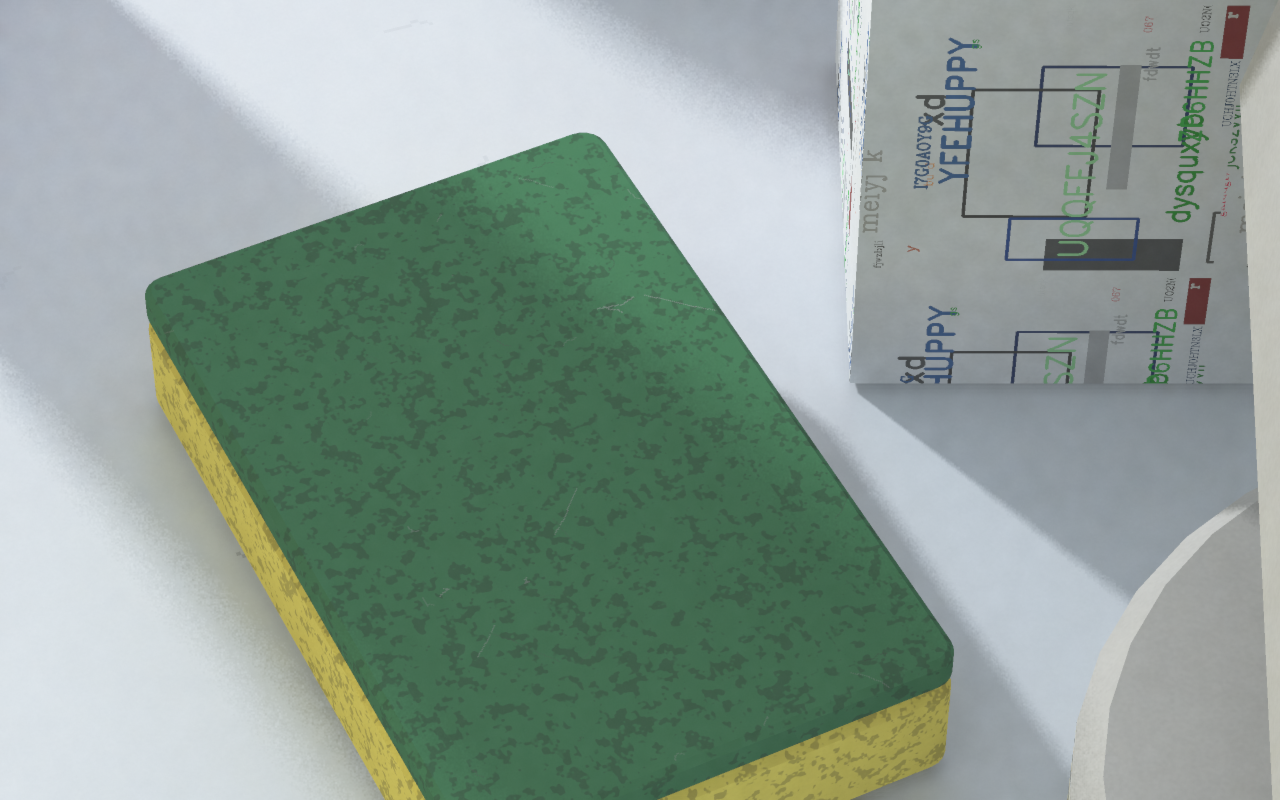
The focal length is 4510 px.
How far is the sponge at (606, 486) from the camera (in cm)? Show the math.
Actual size ≈ 7.6 cm
Edges: (305, 658), (776, 390)
Apparent size = √((776 - 305)² + (658 - 390)²) = 542 px
Depth = focal length · actual size / apparent size = 4510 · 7.6 / 542 = 63.2 cm
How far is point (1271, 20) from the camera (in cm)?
55.6
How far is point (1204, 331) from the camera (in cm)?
66.2
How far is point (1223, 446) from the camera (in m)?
0.66
